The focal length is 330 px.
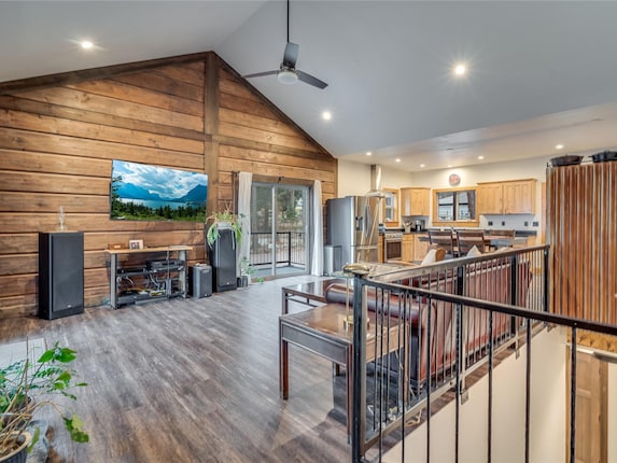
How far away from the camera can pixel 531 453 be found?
3.58 meters

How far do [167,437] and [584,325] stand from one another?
2.23m

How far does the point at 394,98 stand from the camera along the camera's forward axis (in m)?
5.64

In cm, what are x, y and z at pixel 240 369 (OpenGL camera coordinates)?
(-59, -121, -293)

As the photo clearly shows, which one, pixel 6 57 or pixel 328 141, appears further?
pixel 328 141

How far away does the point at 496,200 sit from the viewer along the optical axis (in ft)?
27.7

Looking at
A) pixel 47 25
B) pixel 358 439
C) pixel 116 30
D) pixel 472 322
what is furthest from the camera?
pixel 116 30

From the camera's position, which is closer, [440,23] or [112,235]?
[440,23]

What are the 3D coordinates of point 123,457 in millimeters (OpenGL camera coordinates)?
(-1033, -1261, -1900)

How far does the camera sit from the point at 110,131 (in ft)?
17.3

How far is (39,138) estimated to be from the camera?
469 centimetres

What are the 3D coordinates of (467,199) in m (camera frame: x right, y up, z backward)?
(4.44, 0.88, -9.16)

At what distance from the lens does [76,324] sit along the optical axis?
4.24 metres

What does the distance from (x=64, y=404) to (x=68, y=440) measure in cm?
48

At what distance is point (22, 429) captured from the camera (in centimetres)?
162

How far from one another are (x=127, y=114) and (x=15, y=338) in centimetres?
348

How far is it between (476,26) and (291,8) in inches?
101

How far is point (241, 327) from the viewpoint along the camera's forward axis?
406cm

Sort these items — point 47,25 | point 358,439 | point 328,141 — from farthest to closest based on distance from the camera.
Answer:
point 328,141
point 47,25
point 358,439

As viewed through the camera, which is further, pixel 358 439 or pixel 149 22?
pixel 149 22

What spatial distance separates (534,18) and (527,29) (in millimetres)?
147

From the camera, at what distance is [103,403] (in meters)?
2.44

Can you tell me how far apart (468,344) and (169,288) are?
464 centimetres
